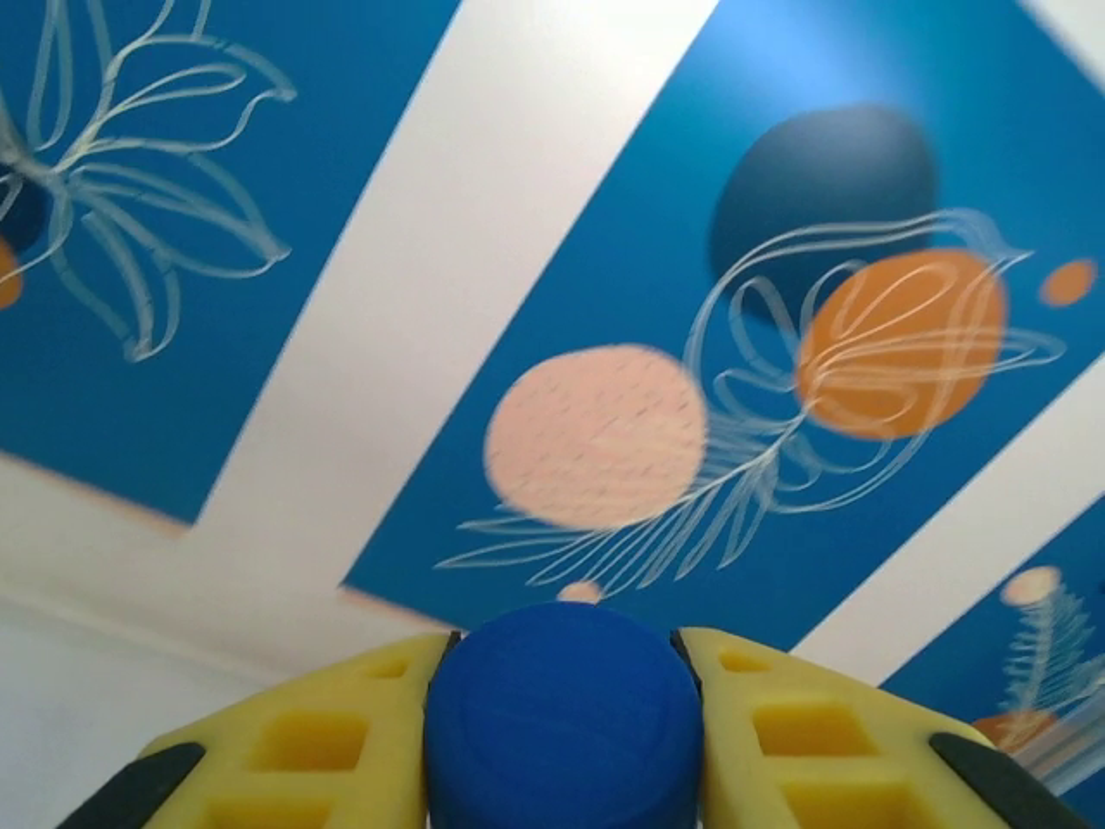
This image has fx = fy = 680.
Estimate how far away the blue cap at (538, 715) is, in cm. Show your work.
Physical size ≈ 2.8 cm
Edge pixels: (427, 715), (700, 715)
Size in the image = 700 - 427 = 273 px
Distance = focal length * physical size / size in the image = 680 * 2.8 / 273 = 7.0 cm
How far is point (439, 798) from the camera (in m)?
0.06
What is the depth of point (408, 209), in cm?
43.1
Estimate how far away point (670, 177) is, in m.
0.44
